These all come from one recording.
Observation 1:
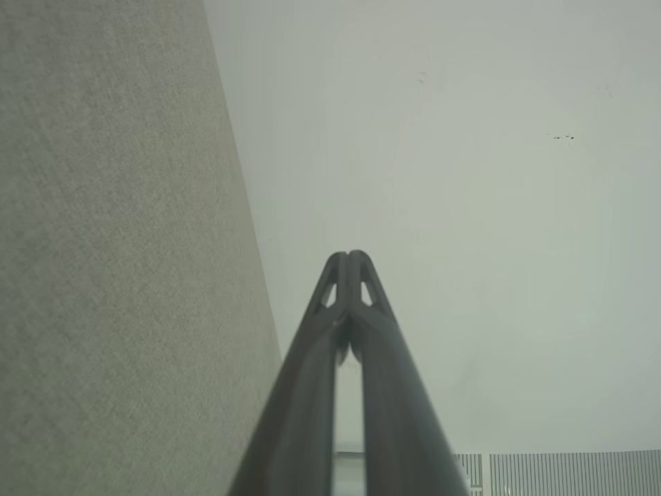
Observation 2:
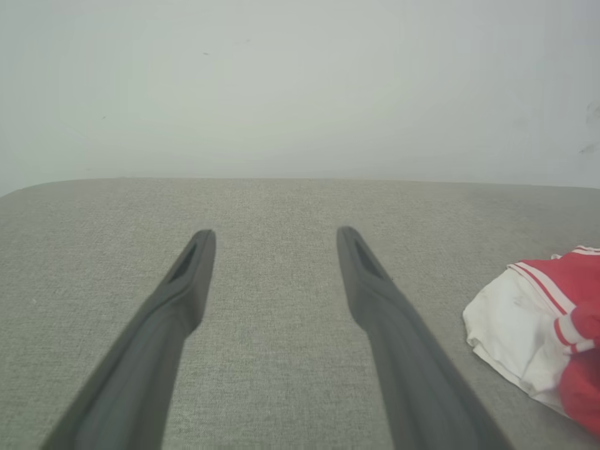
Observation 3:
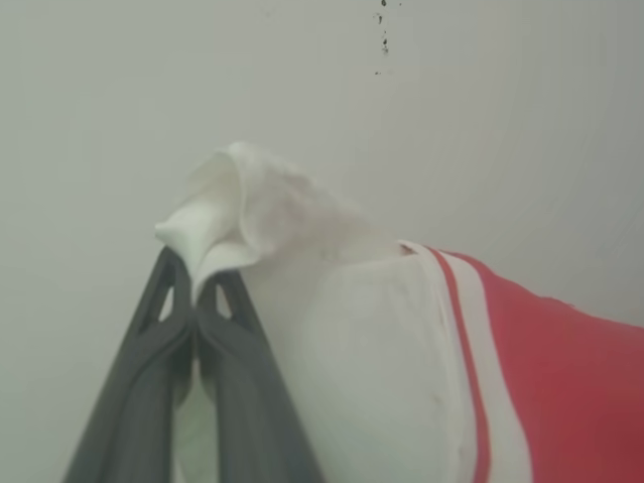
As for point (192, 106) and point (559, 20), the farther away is point (559, 20).
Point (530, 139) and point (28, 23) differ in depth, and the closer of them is point (28, 23).
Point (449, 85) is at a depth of 54.2 cm.
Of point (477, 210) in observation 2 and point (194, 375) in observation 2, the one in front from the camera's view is point (194, 375) in observation 2.
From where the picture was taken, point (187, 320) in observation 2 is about 7.8 cm away.
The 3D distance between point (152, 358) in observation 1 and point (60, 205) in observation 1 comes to 11.0 cm.
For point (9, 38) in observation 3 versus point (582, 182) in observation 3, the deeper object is point (582, 182) in observation 3.
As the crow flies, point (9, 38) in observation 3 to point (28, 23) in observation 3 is 2.3 cm.
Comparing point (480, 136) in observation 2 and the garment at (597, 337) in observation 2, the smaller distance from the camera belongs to the garment at (597, 337) in observation 2.
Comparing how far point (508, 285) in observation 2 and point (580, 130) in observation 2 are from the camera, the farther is point (580, 130) in observation 2.
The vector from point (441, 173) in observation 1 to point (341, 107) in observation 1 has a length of 21.2 cm.
